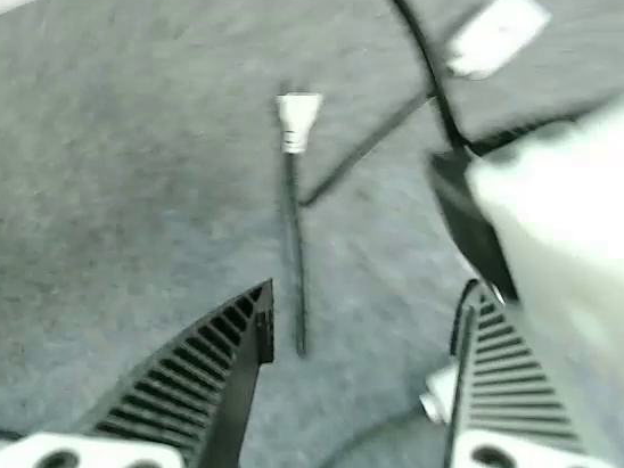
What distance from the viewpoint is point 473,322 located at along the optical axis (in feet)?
0.35

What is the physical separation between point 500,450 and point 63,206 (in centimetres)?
33.3

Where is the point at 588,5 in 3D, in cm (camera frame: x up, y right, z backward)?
(14.8, 17.8, -33.5)

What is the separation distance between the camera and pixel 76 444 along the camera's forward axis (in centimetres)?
7.5

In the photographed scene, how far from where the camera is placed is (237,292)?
32.2 centimetres

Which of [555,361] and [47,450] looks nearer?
[47,450]

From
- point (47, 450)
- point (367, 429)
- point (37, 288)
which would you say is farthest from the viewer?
point (37, 288)

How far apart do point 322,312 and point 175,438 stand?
236 mm

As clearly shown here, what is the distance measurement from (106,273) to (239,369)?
9.99 inches

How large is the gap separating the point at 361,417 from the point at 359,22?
25.3cm

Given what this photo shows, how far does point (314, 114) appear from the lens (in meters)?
0.34

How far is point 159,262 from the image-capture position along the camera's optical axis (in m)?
0.33

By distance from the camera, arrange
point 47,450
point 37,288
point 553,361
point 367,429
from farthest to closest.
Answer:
point 37,288 → point 367,429 → point 553,361 → point 47,450

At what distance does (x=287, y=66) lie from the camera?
344 mm

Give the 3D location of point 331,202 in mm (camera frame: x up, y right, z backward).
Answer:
(20, 13, -327)

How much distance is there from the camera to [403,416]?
0.30 metres

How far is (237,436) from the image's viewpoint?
104 mm

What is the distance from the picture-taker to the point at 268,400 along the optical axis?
1.018ft

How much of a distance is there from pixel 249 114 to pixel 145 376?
26.9cm

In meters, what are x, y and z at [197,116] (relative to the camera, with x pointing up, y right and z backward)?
(0.079, -0.077, -0.344)

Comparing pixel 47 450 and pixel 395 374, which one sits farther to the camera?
pixel 395 374
